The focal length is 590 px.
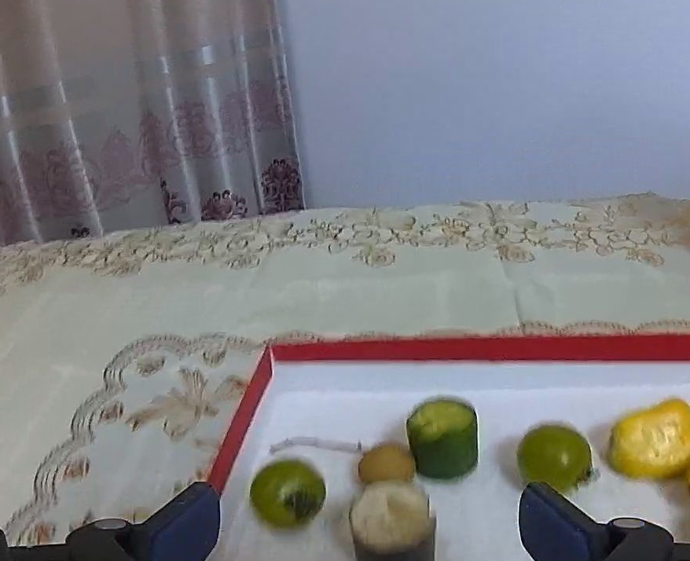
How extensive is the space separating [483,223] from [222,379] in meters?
0.302

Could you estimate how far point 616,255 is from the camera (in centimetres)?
48.0

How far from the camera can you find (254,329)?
1.385 ft

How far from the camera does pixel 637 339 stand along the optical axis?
307 mm

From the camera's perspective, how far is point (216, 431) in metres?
0.325

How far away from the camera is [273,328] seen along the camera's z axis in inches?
16.54

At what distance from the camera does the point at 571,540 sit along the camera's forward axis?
99 millimetres

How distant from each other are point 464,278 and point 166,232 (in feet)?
1.108

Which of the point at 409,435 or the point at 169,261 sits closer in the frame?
the point at 409,435

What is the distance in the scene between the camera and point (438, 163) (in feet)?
3.990

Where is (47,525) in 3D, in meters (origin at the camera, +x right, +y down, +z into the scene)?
(-0.162, 0.126, 0.266)

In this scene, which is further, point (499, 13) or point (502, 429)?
point (499, 13)

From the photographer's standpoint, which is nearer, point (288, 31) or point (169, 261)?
point (169, 261)

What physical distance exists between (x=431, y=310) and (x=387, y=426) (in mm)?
129

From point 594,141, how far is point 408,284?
792mm

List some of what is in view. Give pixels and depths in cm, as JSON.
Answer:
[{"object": "red-rimmed white tray", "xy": [518, 349], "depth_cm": 32.1}, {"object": "green cucumber chunk", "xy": [443, 439], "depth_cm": 25.6}, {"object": "cane stub", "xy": [394, 533], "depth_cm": 20.8}, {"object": "green round fruit", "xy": [288, 494], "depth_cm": 23.9}, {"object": "embroidered tablecloth", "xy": [62, 339], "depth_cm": 44.0}, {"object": "small brown fruit", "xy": [386, 465], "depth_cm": 25.8}]

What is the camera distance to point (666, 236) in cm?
49.9

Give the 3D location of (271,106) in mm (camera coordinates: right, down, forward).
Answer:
(-168, -399, 1297)
